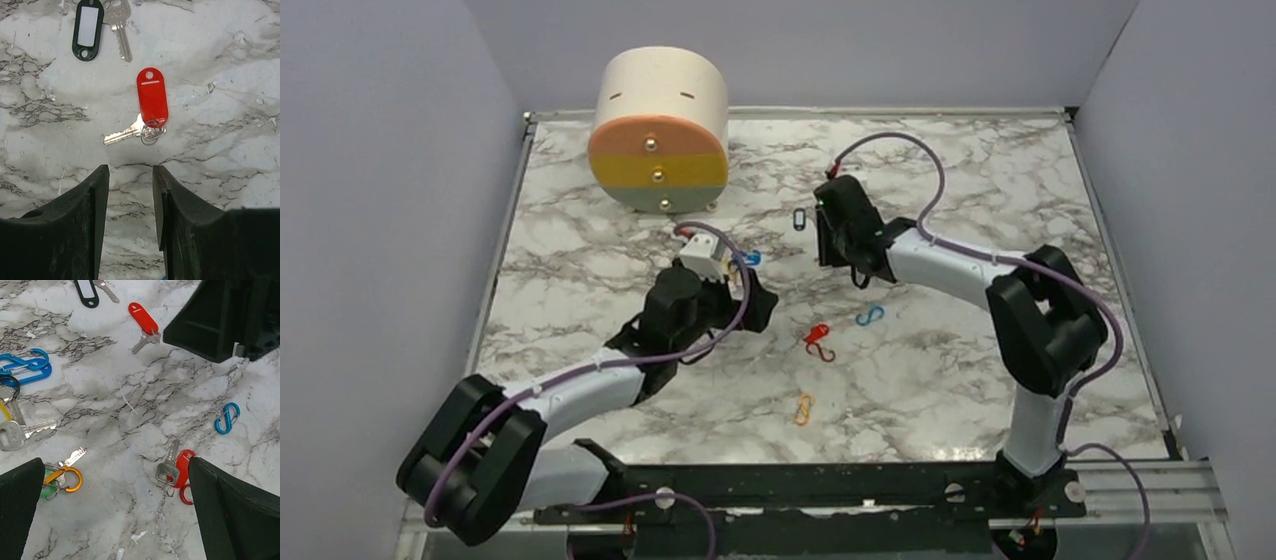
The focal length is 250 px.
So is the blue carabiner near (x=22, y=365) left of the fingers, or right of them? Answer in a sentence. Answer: The answer is left.
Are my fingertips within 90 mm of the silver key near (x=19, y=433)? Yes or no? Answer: No.
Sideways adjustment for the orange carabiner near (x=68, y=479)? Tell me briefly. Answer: Should be 46 mm left.
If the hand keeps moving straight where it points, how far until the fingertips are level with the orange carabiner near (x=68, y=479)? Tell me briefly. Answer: Close to 29 mm.
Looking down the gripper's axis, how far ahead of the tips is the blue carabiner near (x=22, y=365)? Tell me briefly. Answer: 113 mm or so.
